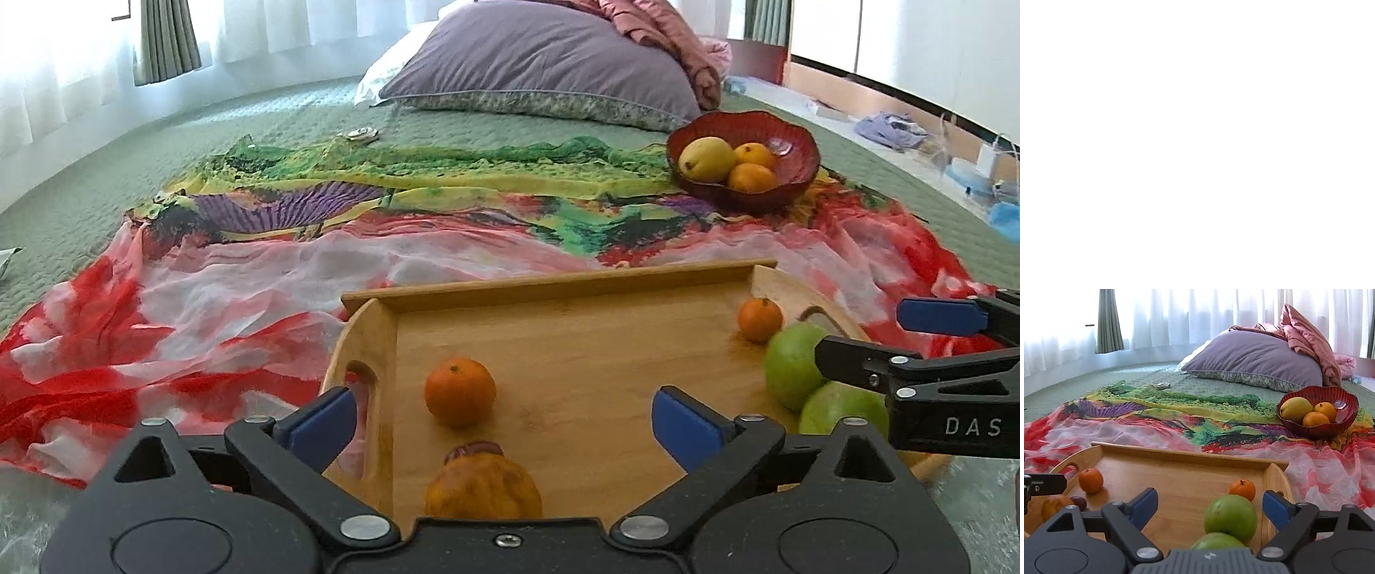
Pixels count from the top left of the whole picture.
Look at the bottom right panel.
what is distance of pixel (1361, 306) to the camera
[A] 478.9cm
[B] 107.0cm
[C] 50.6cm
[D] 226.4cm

B

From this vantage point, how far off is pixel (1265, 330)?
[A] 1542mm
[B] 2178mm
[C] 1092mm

C

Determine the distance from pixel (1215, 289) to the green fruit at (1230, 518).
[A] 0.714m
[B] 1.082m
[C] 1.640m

C

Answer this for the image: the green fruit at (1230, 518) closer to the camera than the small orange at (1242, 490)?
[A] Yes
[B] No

A

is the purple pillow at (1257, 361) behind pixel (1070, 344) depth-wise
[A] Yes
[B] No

B

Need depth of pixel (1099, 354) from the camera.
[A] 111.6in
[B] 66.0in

B

